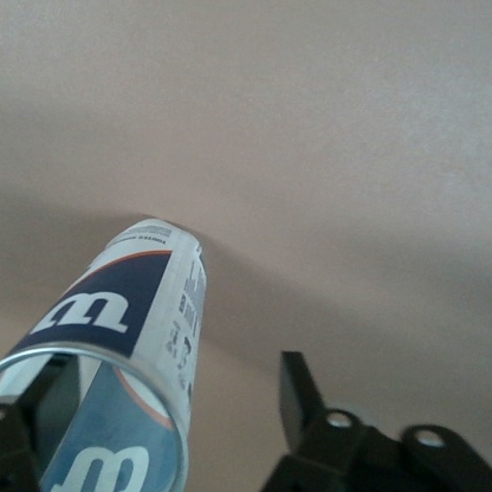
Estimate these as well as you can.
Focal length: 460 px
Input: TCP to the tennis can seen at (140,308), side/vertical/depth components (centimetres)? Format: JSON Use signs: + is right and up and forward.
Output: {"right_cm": -1.6, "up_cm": 2.4, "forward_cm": 1.8}
